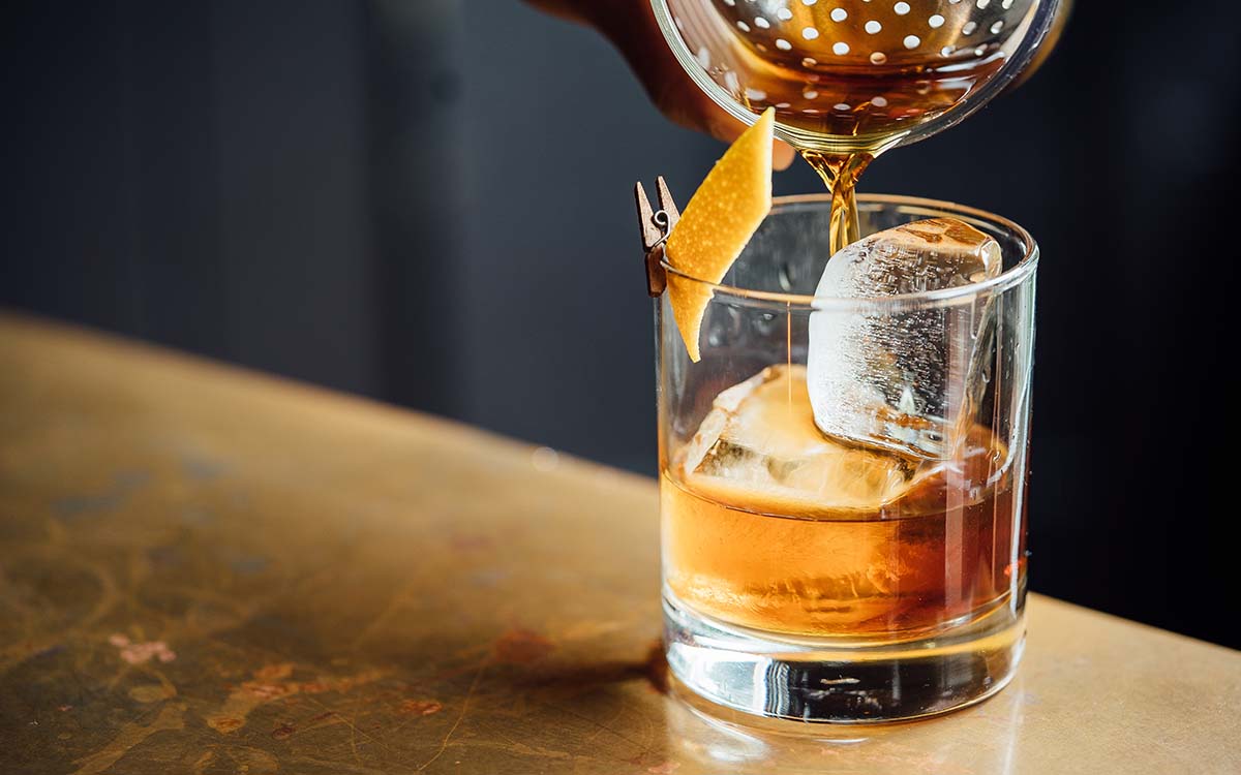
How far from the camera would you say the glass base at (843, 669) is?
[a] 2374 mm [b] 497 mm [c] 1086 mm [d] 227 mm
b

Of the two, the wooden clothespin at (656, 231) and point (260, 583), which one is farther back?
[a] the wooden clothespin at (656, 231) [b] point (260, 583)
b

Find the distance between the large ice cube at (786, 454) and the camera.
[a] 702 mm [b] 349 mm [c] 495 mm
c

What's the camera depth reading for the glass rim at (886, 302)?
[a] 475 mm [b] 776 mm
a

